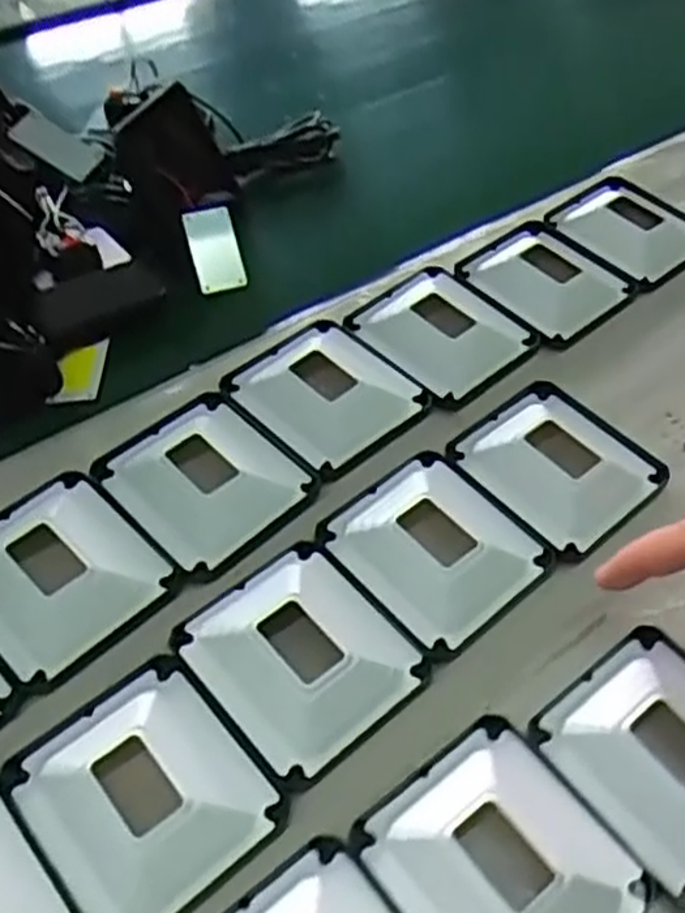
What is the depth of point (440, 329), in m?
0.427
